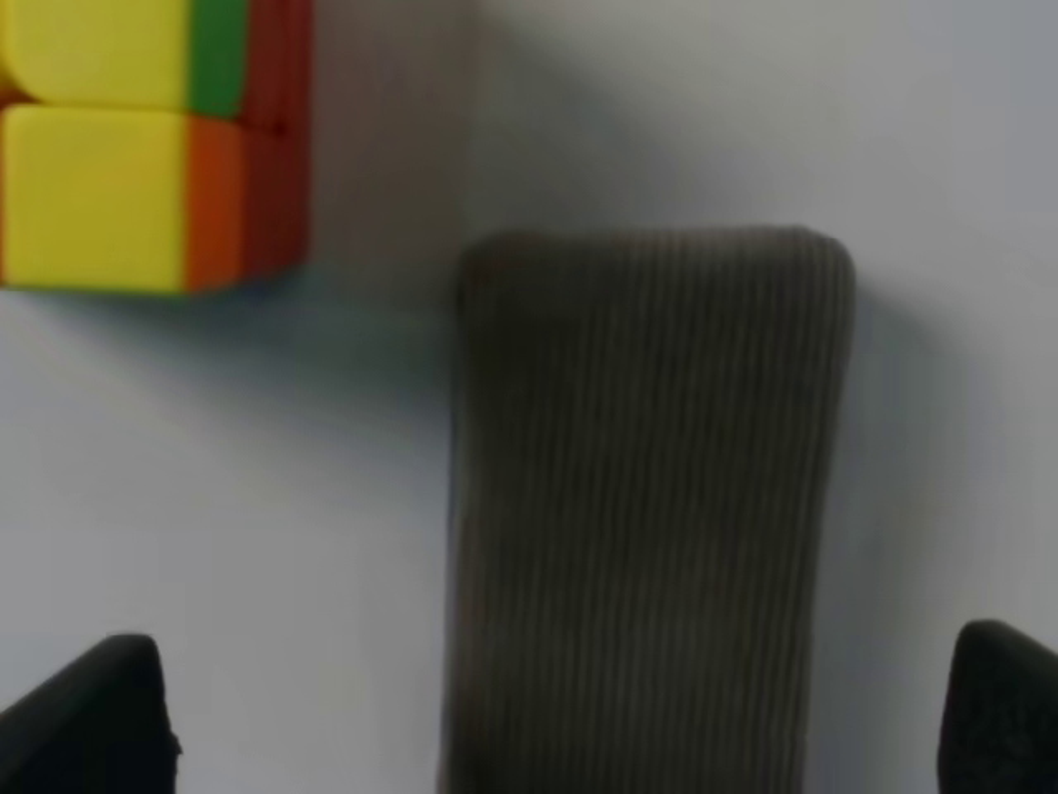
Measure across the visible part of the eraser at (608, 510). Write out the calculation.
Real size ≈ 6.0 cm
Edge pixels: (449, 506), (819, 516)
Size in the image = sqrt((819 - 449)^2 + (516 - 506)^2) = 370 px
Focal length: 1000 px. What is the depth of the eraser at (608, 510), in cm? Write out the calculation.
Distance = focal length * real size / size in the image = 1000 * 6.0 / 370 = 16.2 cm
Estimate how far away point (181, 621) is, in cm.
18.7
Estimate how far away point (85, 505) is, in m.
0.181
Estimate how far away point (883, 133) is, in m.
0.170
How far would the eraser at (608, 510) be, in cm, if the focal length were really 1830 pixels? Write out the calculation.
Distance = focal length * real size / size in the image = 1830 * 6.0 / 370 = 29.7 cm
